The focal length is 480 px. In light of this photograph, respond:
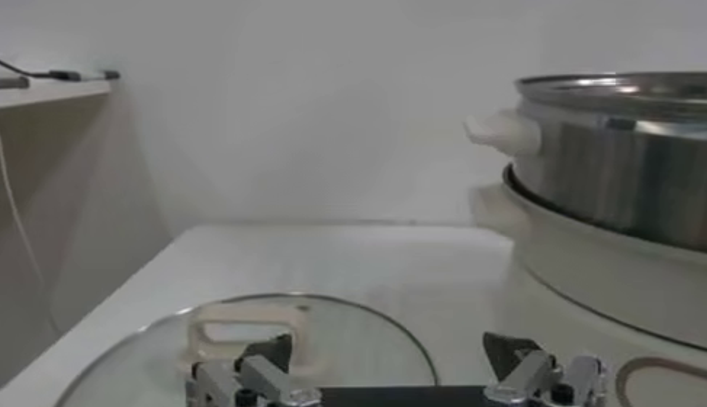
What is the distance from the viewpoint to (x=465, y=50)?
622 millimetres

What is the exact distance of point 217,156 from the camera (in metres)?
0.70

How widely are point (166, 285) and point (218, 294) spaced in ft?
0.22

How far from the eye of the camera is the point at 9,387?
0.37 m

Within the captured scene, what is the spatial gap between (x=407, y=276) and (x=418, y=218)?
0.17m

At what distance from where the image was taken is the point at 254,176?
701 mm

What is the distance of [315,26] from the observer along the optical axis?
2.078ft

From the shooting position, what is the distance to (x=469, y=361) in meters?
0.39

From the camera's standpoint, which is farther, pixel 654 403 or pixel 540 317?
pixel 540 317

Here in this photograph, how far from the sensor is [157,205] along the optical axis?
729mm

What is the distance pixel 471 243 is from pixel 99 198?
0.56m

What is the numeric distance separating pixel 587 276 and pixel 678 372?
0.230 feet

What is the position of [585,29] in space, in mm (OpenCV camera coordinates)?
(291, -216, 598)

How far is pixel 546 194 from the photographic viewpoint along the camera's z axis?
1.014 feet

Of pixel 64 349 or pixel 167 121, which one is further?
pixel 167 121

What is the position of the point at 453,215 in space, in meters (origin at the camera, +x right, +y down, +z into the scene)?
(0.145, 0.019, 0.688)

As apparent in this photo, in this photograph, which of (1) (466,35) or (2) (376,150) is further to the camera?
(2) (376,150)
